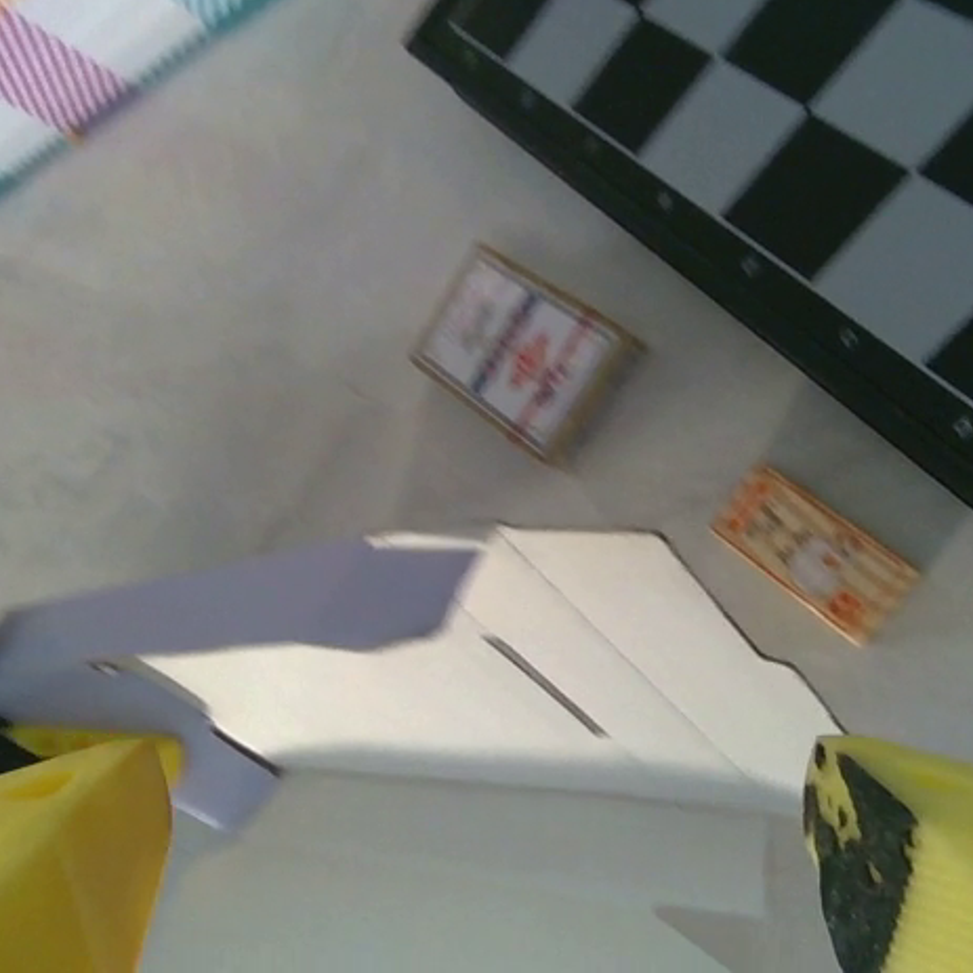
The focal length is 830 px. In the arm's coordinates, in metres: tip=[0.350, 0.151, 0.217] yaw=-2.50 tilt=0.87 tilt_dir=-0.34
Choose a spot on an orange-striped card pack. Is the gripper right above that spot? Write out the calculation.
Orange-striped card pack: at (808, 547)
Spot straight below the gripper: (839, 702)
Gap right in the picture ≈ -0.001 m
Gap up in the picture ≈ 0.048 m
Picture right, in the arm's axes = (cos(yaw), sin(yaw)) = (cos(-2.50), sin(-2.50)) = (-0.801, -0.598)
Picture up, in the arm's axes = (-sin(yaw), cos(yaw)) = (0.598, -0.801)
Move = gap right * picture right + gap up * picture up = -0.001 * (-0.801, -0.598) + 0.048 * (0.598, -0.801) = (0.030, -0.038) m
Target = tip + move = (0.350, 0.151) + (0.030, -0.038) = (0.380, 0.113) m
Distance to move = sqrt(0.030^2 + (-0.038)^2) = 0.048 m
Lined up (within 0.02 m)? 0.048 >= 0.02, so no
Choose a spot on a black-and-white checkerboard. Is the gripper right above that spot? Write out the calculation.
Black-and-white checkerboard: at (925, 141)
Spot straight below the gripper: (839, 702)
Gap right in the picture ≈ 0.048 m
Gap up in the picture ≈ 0.155 m
Picture right, in the arm's axes = (cos(yaw), sin(yaw)) = (cos(-2.50), sin(-2.50)) = (-0.801, -0.598)
Picture up, in the arm's axes = (-sin(yaw), cos(yaw)) = (0.598, -0.801)
Move = gap right * picture right + gap up * picture up = 0.048 * (-0.801, -0.598) + 0.155 * (0.598, -0.801) = (0.054, -0.153) m
Target = tip + move = (0.350, 0.151) + (0.054, -0.153) = (0.404, -0.002) m
Distance to move = sqrt(0.054^2 + (-0.153)^2) = 0.162 m
Lined up (within 0.02 m)? 0.162 >= 0.02, so no
